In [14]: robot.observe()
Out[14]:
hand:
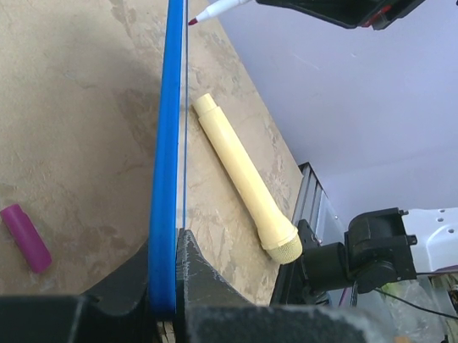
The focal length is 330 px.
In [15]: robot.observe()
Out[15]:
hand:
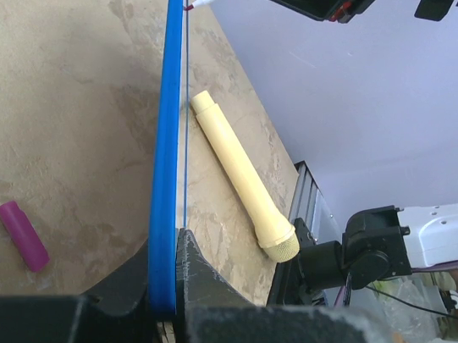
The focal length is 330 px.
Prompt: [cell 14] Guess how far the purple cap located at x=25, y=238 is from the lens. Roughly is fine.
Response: 19 centimetres

